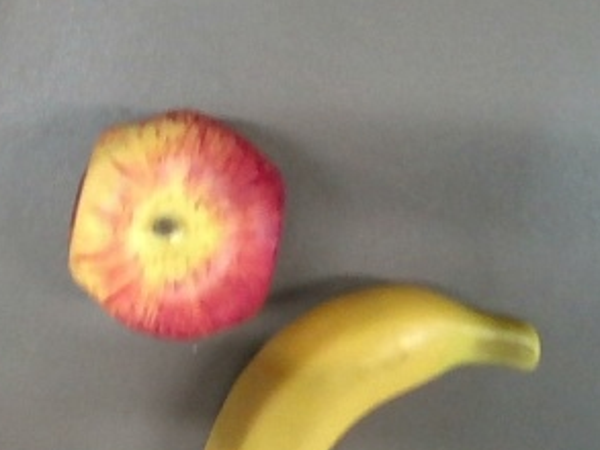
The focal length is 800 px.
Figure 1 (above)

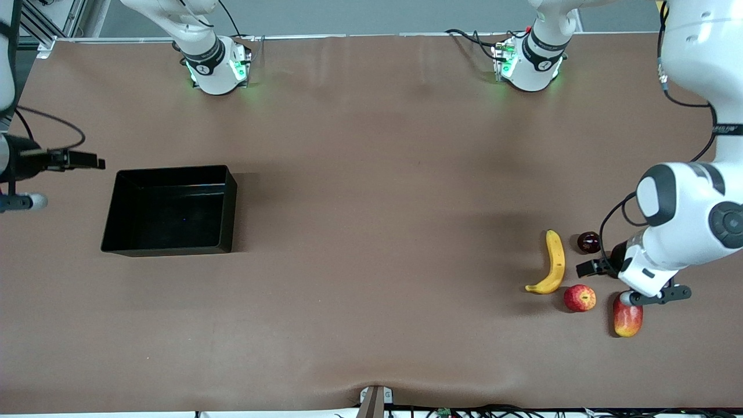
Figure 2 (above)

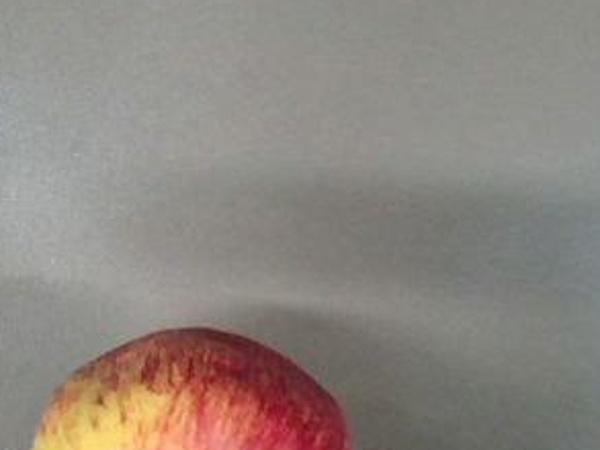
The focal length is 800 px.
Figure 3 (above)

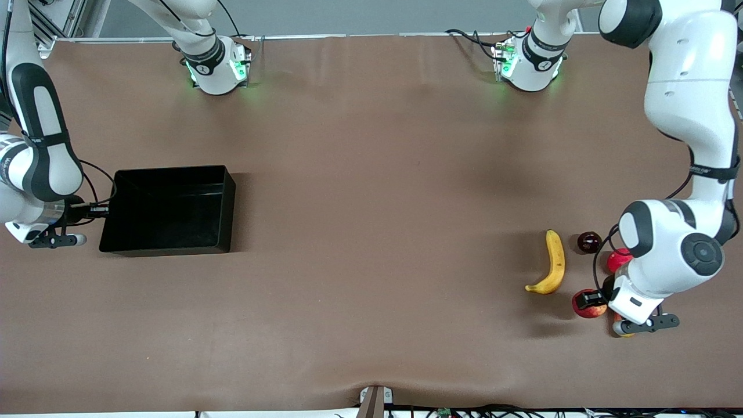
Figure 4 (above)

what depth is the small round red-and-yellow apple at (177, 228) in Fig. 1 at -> 9.0 in
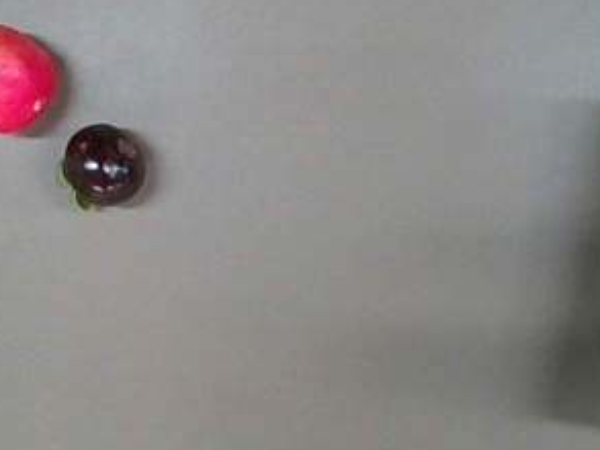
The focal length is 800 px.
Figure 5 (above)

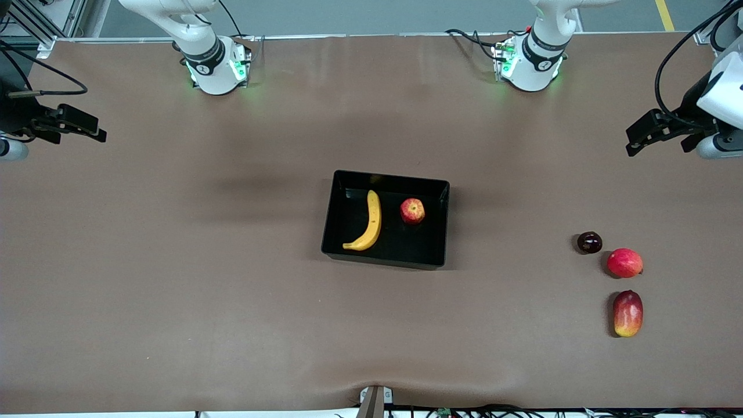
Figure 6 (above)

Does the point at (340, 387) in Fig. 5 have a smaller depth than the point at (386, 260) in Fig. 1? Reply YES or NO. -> NO
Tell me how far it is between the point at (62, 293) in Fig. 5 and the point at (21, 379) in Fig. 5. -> 3.1 in
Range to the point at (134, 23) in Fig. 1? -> 11.0 in
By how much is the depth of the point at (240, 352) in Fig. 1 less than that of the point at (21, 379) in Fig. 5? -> 12.9 in
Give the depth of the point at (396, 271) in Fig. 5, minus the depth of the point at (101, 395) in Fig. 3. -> 19.1 in
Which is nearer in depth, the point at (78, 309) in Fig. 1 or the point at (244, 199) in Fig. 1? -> The point at (244, 199) in Fig. 1
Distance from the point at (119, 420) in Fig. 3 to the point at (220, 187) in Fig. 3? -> 4.7 in
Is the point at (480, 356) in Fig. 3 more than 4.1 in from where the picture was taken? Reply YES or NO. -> YES
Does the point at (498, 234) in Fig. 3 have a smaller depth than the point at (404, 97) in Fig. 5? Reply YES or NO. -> YES
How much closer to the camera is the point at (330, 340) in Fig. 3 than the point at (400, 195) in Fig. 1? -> 1.8 in
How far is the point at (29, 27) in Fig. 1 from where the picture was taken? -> 10.8 in
